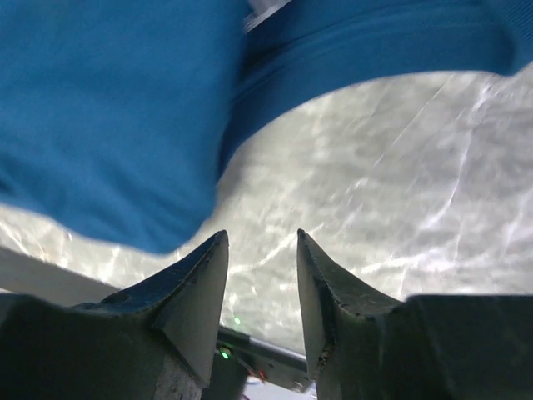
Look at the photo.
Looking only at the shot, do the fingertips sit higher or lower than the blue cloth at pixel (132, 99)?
lower
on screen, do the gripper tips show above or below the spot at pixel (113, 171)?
below
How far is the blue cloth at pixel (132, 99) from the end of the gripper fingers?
about 8.4 cm
